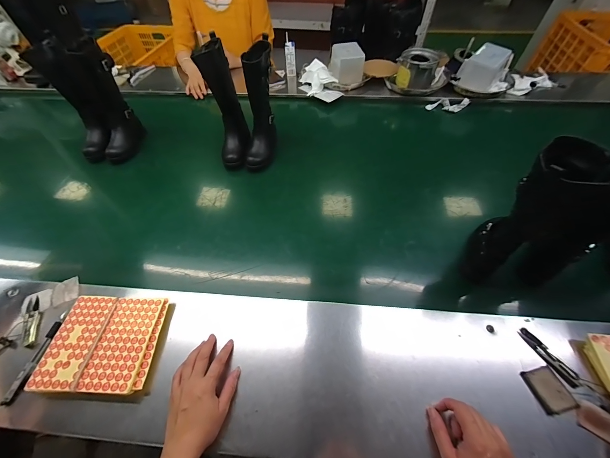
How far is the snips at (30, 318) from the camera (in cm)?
49.9
